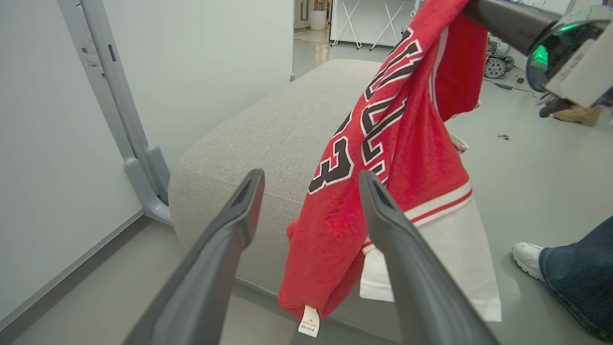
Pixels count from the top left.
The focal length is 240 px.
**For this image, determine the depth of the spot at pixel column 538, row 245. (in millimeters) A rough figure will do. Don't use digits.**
Seven hundred twenty-six millimetres

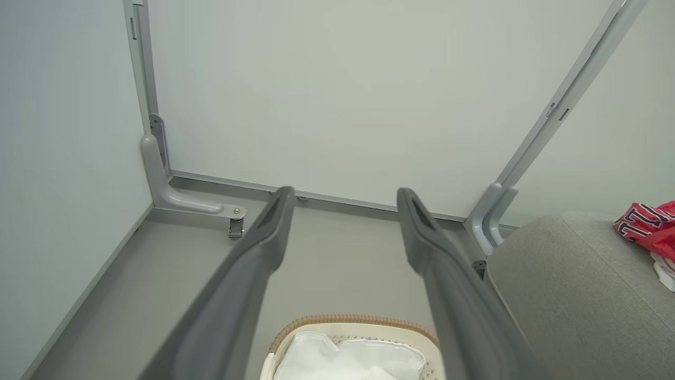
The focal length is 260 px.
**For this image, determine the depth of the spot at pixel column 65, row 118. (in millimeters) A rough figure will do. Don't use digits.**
Three hundred twenty millimetres

